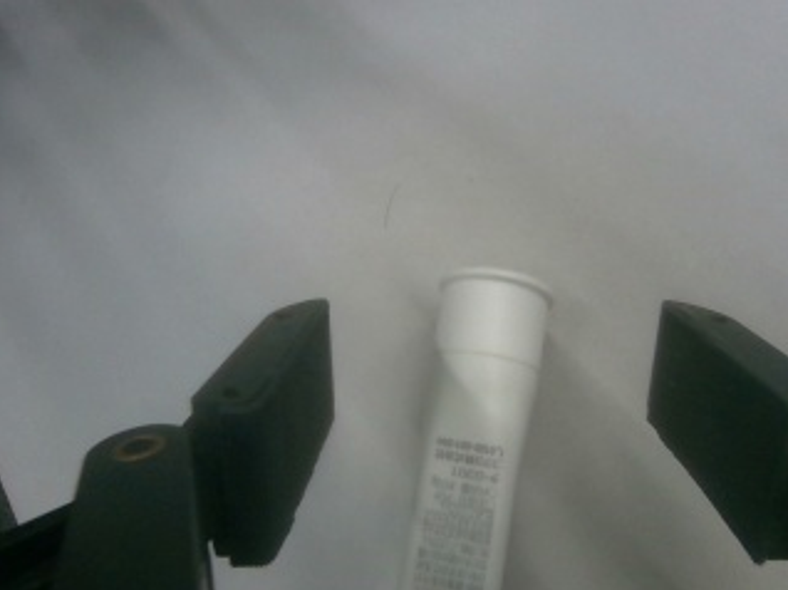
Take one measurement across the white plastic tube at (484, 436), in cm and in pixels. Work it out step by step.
Real span ≈ 1.9 cm
Edge pixels: (427, 428), (520, 441)
Span in pixels = √((520 − 427)² + (441 − 428)²) = 94 px
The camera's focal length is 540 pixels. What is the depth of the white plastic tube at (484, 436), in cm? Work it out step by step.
Distance from the camera = focal length × real span ÷ span in pixels = 540 × 1.9 ÷ 94 = 10.9 cm
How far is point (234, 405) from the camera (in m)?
0.064
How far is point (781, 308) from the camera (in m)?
0.133
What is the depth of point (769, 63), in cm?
16.0
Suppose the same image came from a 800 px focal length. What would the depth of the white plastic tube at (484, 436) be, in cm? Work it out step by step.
Distance from the camera = focal length × real span ÷ span in pixels = 800 × 1.9 ÷ 94 = 16.2 cm
